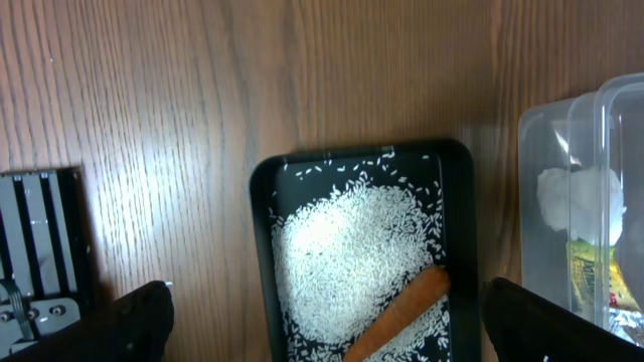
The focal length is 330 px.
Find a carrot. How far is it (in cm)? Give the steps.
Location: (428, 287)
Opposite edges: (387, 308), (405, 327)
Apparent size = √((405 - 387)² + (327 - 308)²) = 26 px
Real size ≈ 2.3 cm
Distance = focal length · real size / apparent size = 330 · 2.3 / 26 = 29.2 cm
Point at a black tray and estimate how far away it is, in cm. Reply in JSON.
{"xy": [437, 160], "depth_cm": 31.1}
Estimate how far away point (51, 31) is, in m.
0.27
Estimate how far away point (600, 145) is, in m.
0.23
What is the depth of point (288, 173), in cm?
29.8
